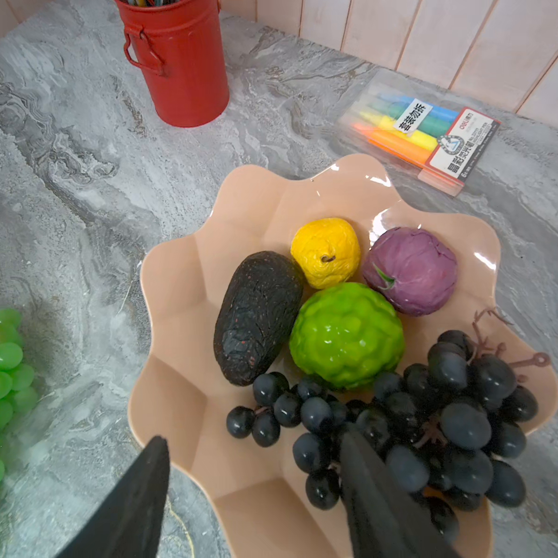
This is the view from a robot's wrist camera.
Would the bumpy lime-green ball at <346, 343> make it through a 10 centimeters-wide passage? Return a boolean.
True
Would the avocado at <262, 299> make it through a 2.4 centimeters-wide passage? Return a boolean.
False
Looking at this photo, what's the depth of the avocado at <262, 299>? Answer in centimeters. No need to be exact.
About 21 centimeters.
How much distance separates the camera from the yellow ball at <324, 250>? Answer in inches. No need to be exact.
About 8 inches.
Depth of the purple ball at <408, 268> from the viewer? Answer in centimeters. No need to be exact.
About 20 centimeters.
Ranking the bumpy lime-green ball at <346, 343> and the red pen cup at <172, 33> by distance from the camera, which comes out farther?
The red pen cup.
